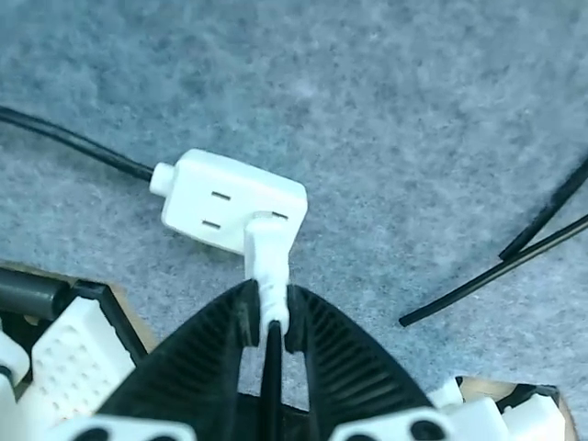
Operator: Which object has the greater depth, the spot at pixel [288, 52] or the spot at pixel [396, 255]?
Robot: The spot at pixel [396, 255]
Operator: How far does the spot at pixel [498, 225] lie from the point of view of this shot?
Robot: Around 0.167 m
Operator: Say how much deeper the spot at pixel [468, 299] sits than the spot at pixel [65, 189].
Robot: Around 0.034 m
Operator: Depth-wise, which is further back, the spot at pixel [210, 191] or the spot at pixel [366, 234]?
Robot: The spot at pixel [366, 234]
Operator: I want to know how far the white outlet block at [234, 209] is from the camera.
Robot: Around 0.147 m
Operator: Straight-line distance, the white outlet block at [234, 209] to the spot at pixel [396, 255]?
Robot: Around 0.070 m
